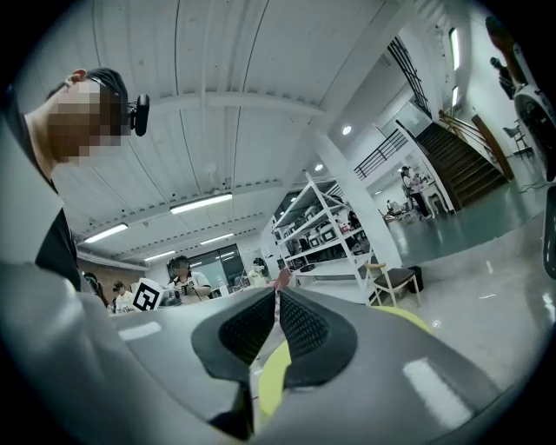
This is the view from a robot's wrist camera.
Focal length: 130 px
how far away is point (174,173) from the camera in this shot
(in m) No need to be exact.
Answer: roughly 1.68 m
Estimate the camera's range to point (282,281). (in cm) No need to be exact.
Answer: roughly 267 cm
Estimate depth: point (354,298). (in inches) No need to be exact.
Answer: roughly 58 in
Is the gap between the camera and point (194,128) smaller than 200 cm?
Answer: yes
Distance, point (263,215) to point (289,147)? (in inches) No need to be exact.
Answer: roughly 111 in
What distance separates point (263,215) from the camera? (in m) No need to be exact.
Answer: roughly 4.74 m
